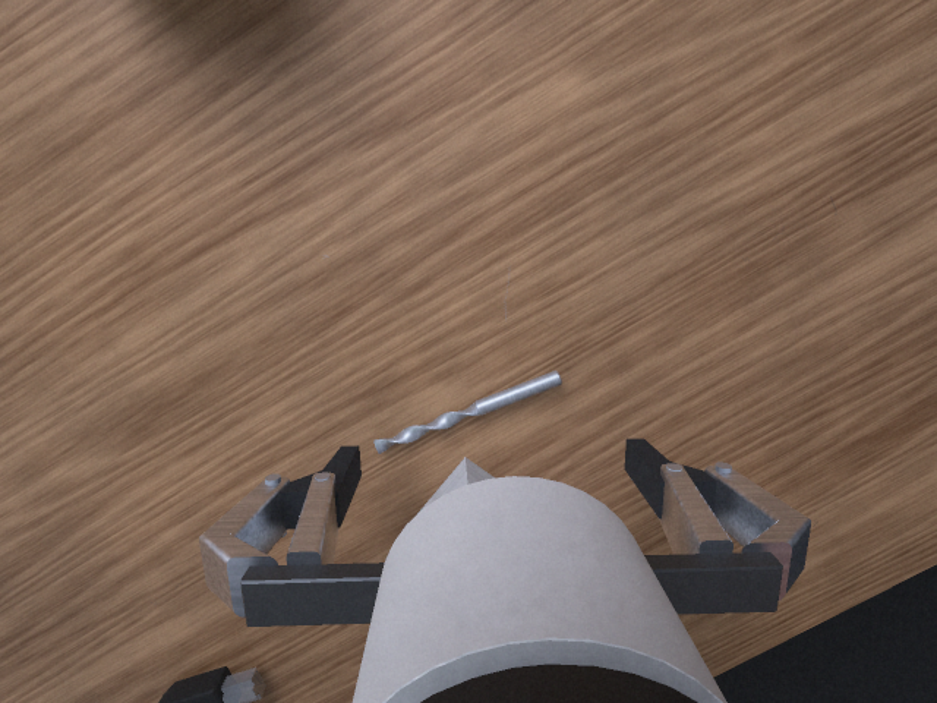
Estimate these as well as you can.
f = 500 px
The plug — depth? about 227 millimeters
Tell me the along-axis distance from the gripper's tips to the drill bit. about 28 millimeters
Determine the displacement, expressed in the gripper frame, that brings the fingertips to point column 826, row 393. right: 147 millimeters / up: 12 millimeters / forward: 37 millimeters
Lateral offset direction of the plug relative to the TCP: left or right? left
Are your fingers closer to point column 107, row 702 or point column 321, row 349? point column 321, row 349
